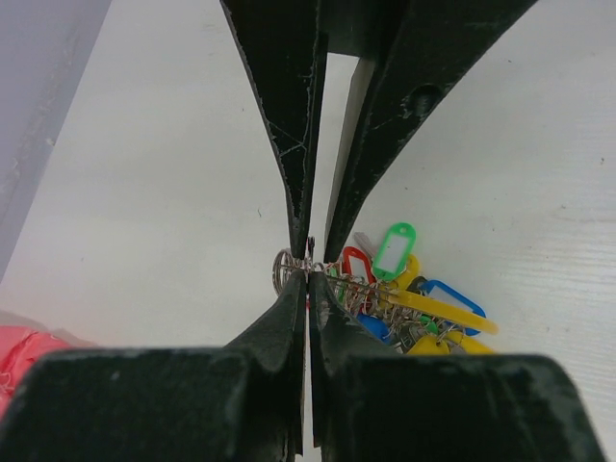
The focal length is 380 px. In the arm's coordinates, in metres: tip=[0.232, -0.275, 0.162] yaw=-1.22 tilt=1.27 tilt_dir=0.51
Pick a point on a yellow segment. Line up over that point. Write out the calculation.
Yellow segment: pixel (418, 302)
Going straight down, the gripper lands at: (395, 316)
Offset right in the image ≈ 0.020 m
Offset up in the image ≈ 0.004 m
Image right, in the arm's axes = (cos(yaw), sin(yaw)) = (cos(-1.22), sin(-1.22)) = (0.344, -0.939)
Image up, in the arm's axes = (-sin(yaw), cos(yaw)) = (0.939, 0.344)
Move = offset right × image right + offset up × image up = 0.020 × (0.344, -0.939) + 0.004 × (0.939, 0.344) = (0.011, -0.017) m
Target = tip + move = (0.232, -0.275) + (0.011, -0.017) = (0.243, -0.292) m
Length of the move = √(0.011² + (-0.017)²) = 0.02025 m
Lined up before moving (within 0.02 m)? 0.02025 ≥ 0.02, so no
